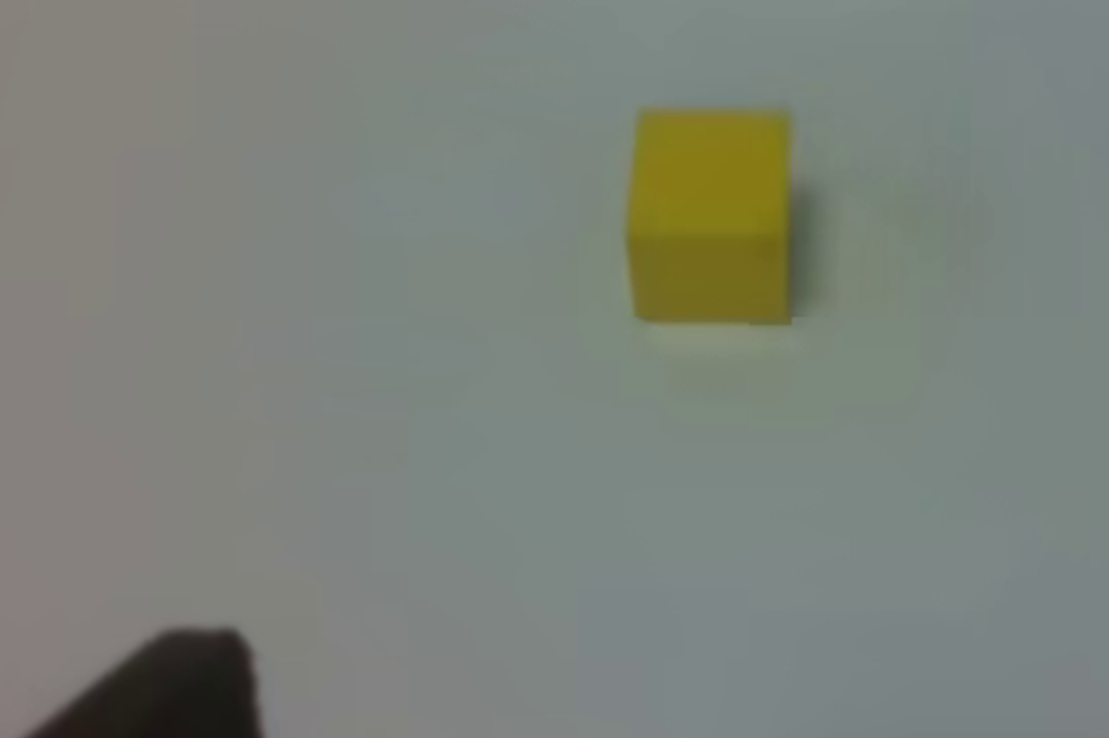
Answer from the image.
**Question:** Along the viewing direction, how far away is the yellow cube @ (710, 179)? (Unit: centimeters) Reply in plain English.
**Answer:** The yellow cube @ (710, 179) has a depth from the camera of 39.4 cm.

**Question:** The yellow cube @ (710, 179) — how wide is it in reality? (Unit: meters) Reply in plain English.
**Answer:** The span of the yellow cube @ (710, 179) from edge to edge is 0.038 m.

